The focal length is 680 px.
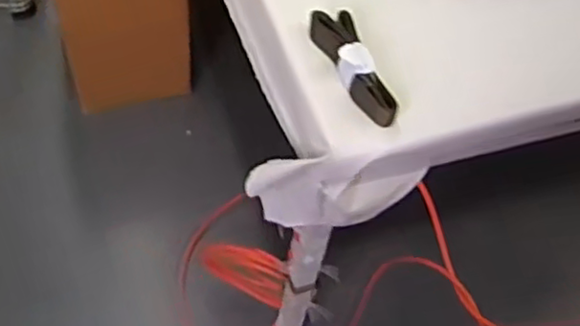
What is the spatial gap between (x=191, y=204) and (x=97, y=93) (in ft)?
1.270

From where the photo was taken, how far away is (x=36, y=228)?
1656 millimetres

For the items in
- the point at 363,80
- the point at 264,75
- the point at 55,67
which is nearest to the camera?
the point at 363,80

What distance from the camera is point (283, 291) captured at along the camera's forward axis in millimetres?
1448

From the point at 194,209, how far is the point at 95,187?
0.879 feet

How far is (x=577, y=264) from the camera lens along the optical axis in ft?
6.743

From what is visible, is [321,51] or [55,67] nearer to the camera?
[321,51]

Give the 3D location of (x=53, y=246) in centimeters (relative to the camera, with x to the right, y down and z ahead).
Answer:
(-56.8, 20.1, 165.5)

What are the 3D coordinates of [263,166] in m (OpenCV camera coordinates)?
(-0.038, 0.005, 0.996)

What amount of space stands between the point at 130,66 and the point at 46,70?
1.617 feet

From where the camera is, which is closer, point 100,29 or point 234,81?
point 100,29

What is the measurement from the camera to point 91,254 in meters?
1.678

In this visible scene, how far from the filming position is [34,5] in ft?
6.874

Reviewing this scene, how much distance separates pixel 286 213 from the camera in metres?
1.104

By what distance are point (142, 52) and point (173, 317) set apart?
678mm

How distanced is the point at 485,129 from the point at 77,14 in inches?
40.89

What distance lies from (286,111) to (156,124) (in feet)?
2.957

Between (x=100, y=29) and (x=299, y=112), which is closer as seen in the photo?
(x=299, y=112)

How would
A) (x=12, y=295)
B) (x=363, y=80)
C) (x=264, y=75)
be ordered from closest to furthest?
(x=363, y=80) → (x=264, y=75) → (x=12, y=295)

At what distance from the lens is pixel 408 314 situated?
136.3cm

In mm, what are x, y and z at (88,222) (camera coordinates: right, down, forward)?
(-499, 148, 1706)

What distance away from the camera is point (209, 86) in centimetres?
189.3

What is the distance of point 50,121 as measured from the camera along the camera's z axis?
2.163 metres
